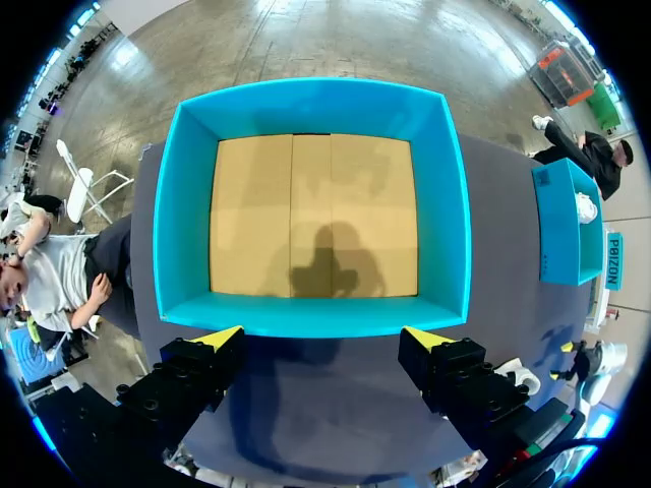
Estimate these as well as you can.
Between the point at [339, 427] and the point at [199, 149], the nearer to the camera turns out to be the point at [199, 149].
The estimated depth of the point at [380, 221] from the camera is 33.9 centimetres.
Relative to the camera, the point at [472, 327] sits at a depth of 34.5 centimetres.
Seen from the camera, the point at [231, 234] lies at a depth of 33.7 centimetres.
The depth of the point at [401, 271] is 33.9 centimetres.
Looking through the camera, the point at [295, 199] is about 33.8 centimetres away.
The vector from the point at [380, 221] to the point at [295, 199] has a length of 14.2 centimetres.
